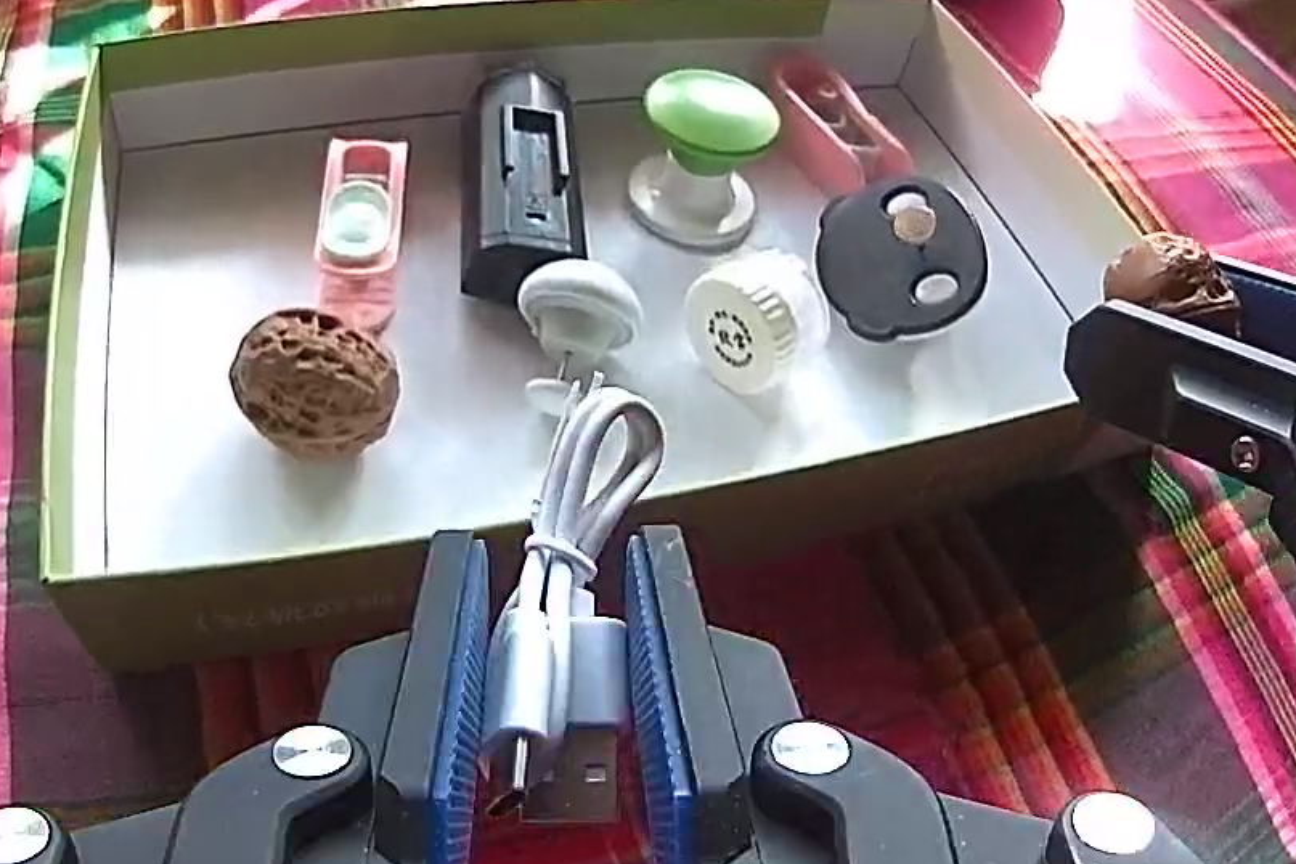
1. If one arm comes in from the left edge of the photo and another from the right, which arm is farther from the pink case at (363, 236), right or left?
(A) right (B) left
(A) right
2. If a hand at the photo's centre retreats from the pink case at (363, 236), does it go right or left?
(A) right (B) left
(A) right
